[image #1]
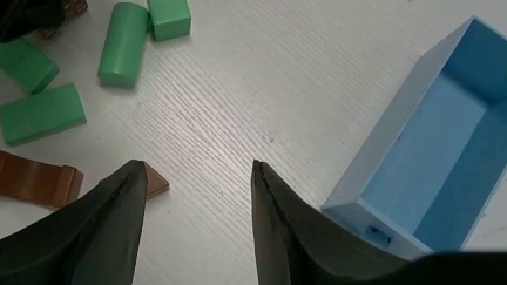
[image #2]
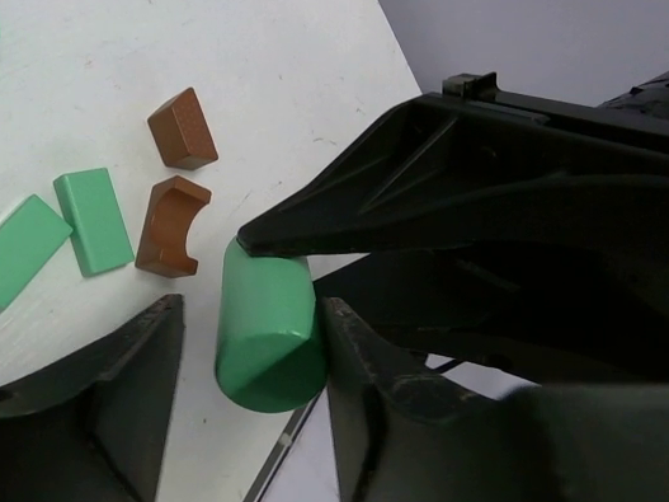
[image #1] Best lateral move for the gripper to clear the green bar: right.
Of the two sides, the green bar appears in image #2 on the left.
